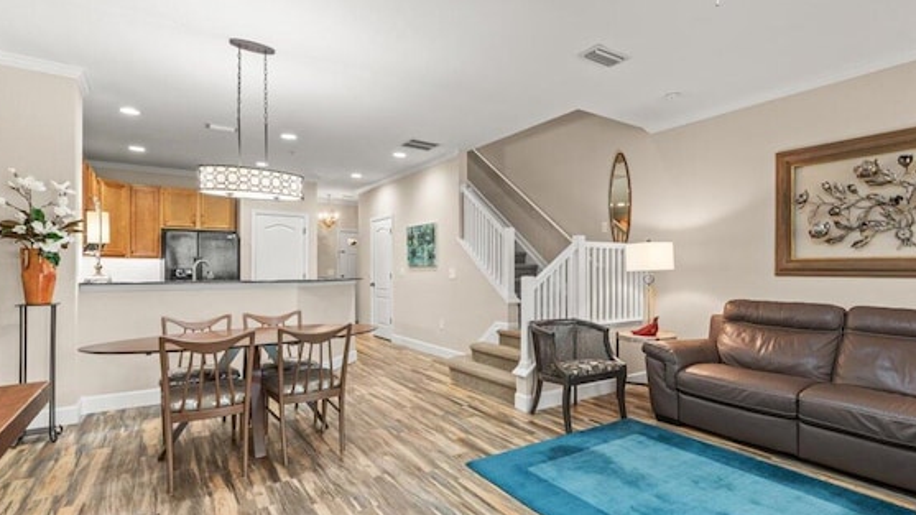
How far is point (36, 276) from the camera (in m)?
3.438
